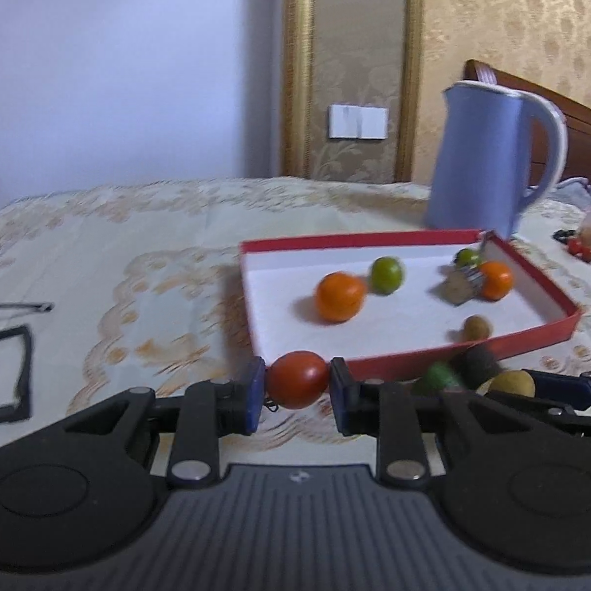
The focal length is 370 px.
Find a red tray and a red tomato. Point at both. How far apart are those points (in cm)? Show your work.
Red tray: at (457, 354), depth ≈ 24.7 cm
Red tomato: at (297, 379), depth ≈ 13.2 cm
Gap in the image plane ≈ 11.8 cm
Depth gap = 24.7 - 13.2 = 11.5 cm
Total distance = √(gap in the image plane² + depth gap²) = √(11.8² + 11.5²) = 16.5 cm
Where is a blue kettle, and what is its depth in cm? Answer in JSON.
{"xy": [492, 157], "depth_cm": 43.0}
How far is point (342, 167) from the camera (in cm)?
98.1
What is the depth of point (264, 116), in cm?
93.2
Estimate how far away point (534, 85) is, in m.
1.056
